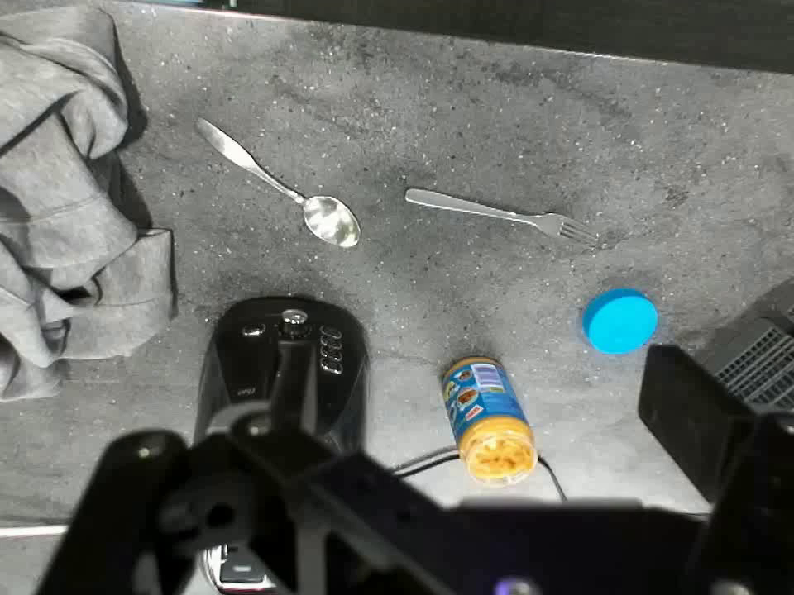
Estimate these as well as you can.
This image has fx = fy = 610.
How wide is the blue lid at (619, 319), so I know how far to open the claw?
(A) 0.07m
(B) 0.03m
A
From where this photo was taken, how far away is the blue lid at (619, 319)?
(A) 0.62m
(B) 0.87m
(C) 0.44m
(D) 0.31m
A
